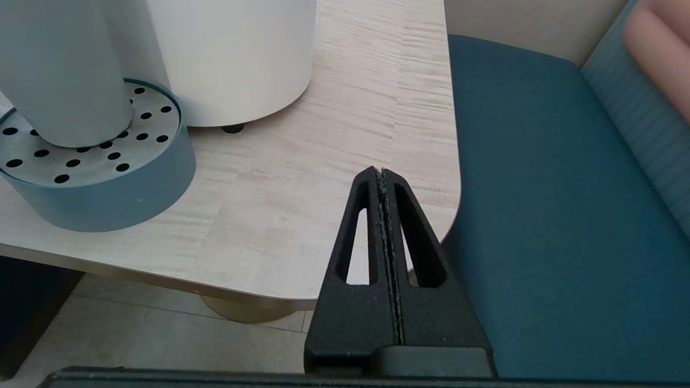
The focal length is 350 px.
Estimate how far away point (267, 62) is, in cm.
28.4
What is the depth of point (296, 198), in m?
0.271
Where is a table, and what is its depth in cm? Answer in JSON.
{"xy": [302, 178], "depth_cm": 28.9}
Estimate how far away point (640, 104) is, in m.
0.781
